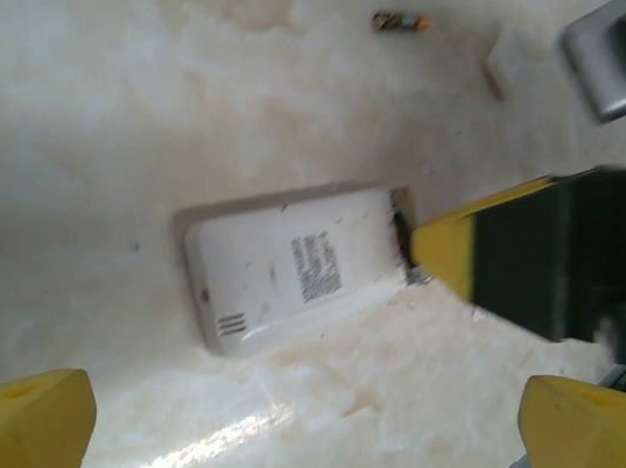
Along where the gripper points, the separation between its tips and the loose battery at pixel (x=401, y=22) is 217 mm.
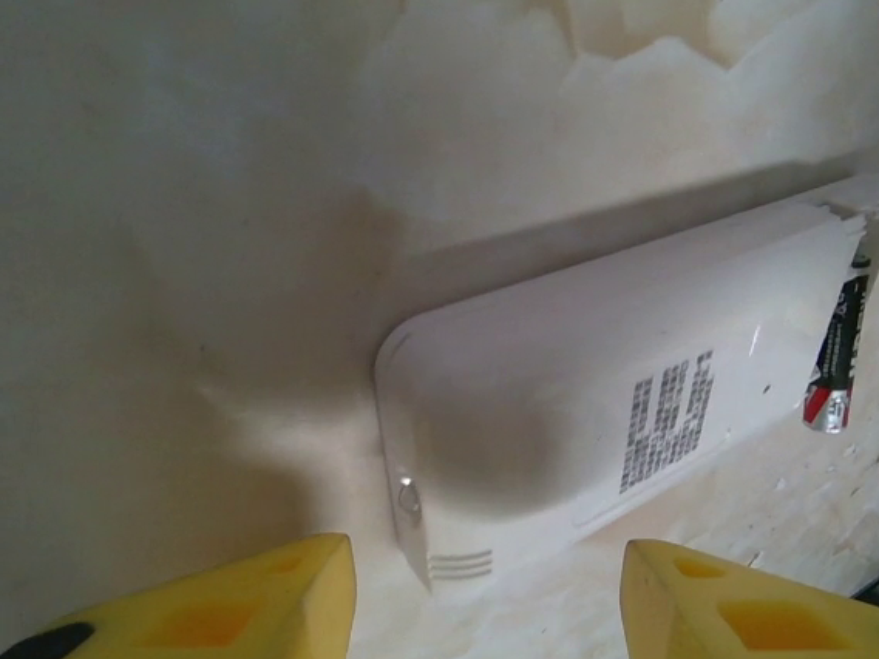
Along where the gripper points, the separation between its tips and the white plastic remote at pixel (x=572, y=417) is 9 mm.
